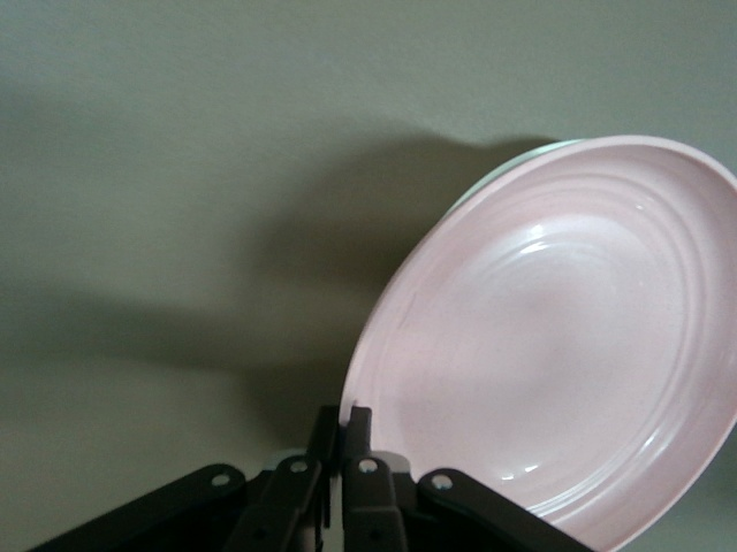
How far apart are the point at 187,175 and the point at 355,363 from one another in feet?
0.367

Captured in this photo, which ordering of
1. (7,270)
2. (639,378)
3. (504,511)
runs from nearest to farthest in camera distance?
(504,511), (7,270), (639,378)

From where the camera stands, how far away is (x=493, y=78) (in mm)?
215

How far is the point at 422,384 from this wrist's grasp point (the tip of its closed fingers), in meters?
0.040

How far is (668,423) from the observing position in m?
0.213

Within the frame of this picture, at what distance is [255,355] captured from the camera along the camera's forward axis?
0.222 meters

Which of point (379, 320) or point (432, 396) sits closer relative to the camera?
point (379, 320)

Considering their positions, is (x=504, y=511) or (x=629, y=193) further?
(x=629, y=193)

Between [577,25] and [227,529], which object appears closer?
[227,529]

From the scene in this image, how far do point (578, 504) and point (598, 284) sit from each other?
10.8cm

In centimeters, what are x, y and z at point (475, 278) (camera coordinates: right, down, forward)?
(4.0, -0.1, 17.4)

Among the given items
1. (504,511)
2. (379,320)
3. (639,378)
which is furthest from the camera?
(639,378)

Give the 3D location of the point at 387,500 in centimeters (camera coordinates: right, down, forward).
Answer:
(0.3, 5.0, 10.0)

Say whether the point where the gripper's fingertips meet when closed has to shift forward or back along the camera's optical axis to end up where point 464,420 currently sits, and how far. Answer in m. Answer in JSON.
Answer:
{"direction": "forward", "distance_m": 0.031}

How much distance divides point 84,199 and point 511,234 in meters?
0.174

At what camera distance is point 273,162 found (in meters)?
0.199

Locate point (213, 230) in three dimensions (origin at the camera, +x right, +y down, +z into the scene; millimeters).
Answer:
(-71, -23, 200)

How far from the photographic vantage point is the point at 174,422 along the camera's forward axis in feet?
0.722

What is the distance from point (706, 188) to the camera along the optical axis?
0.165 metres

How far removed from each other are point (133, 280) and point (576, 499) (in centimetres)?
23.1

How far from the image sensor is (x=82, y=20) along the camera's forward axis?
0.548 ft

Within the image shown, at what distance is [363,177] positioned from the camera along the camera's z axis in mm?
212

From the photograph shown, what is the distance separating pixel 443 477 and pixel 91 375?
17.4 cm

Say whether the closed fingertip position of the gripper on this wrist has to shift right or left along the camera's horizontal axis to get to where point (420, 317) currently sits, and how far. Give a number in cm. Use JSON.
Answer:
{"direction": "right", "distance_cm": 2.9}

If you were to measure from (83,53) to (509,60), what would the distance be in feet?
0.604

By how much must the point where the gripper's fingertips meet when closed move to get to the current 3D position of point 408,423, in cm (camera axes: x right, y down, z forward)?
(2.5, -0.4, 1.8)

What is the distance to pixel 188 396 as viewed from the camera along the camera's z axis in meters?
0.218
